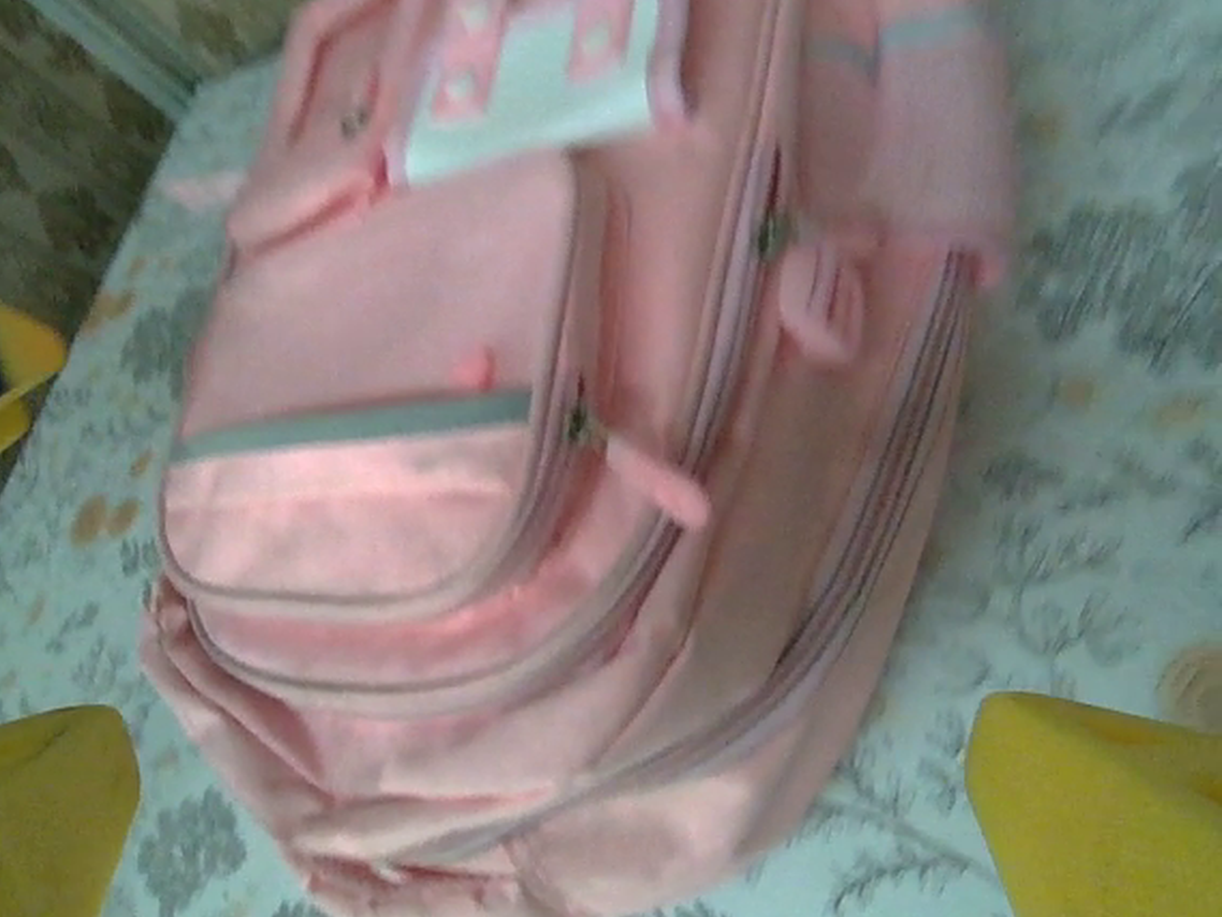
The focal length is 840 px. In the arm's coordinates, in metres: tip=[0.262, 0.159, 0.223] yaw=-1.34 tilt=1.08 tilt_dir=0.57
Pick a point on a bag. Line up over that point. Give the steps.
Bag: pixel (617, 228)
Spot straight below the gripper: (920, 850)
Offset right in the picture ≈ -0.023 m
Offset up in the picture ≈ 0.156 m
Picture right, in the arm's axes = (cos(yaw), sin(yaw)) = (cos(-1.34), sin(-1.34)) = (0.229, -0.973)
Picture up, in the arm's axes = (-sin(yaw), cos(yaw)) = (0.973, 0.229)
Move = offset right × picture right + offset up × picture up = -0.023 × (0.229, -0.973) + 0.156 × (0.973, 0.229) = (0.147, 0.058) m
Goal = tip + move = (0.262, 0.159) + (0.147, 0.058) = (0.409, 0.217) m
Length of the move = √(0.147² + 0.058²) = 0.158 m
Lined up to begin with (within 0.02 m)? 0.158 ≥ 0.02, so no
